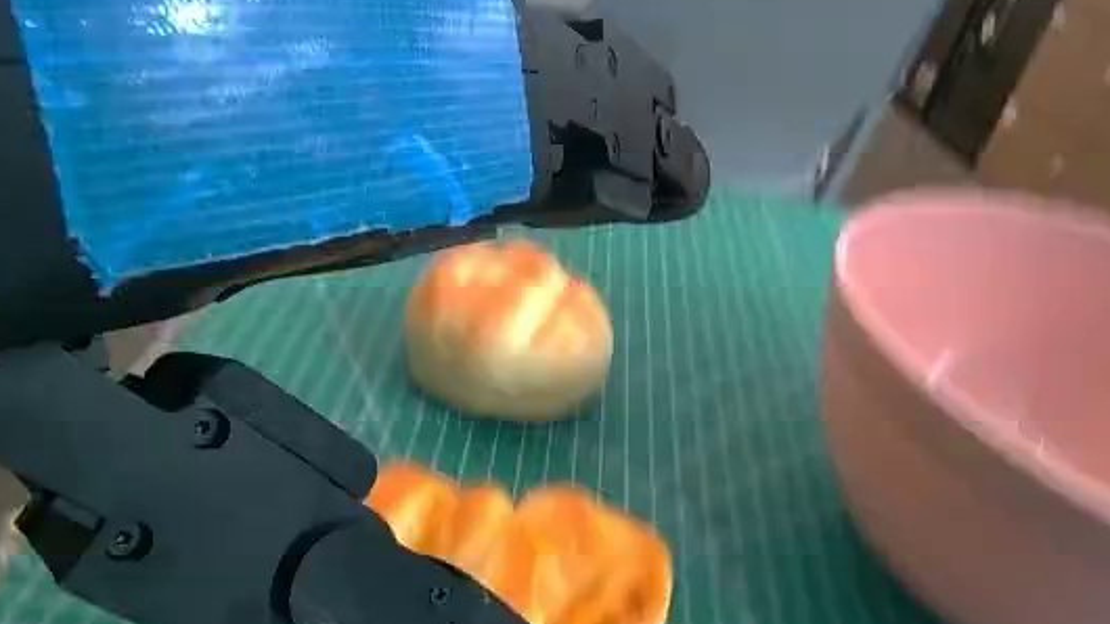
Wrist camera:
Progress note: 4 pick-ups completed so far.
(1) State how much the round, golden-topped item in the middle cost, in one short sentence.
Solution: The photo can't tell me what it cost.
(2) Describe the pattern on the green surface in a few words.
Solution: Thin, pale lines
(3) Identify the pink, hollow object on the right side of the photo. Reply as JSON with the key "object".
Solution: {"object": "bowl"}
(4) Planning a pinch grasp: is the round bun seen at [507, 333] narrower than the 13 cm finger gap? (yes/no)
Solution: Yes
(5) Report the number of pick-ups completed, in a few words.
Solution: 4 pick-ups
